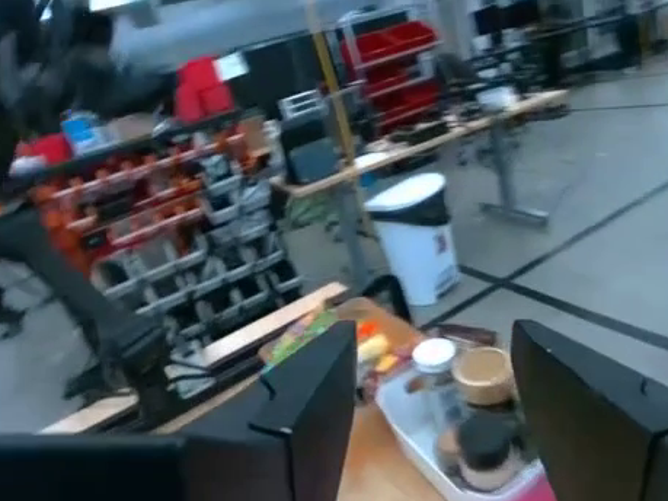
> Tell me how far into the scene point (358,386) sits, measured from the camera.
a: 1.1 m
b: 0.6 m
b: 0.6 m
> How far away does point (64,169) sit from the point where this was shot?
a: 2.2 m
b: 1.4 m
c: 5.2 m
d: 3.3 m
a: 2.2 m
> Tell me the distance between the camera and point (153,273).
a: 1.2 m
b: 2.4 m
b: 2.4 m
> Measured from the camera, is point (661,181) farther than point (147,294)?
a: No
b: Yes
b: Yes
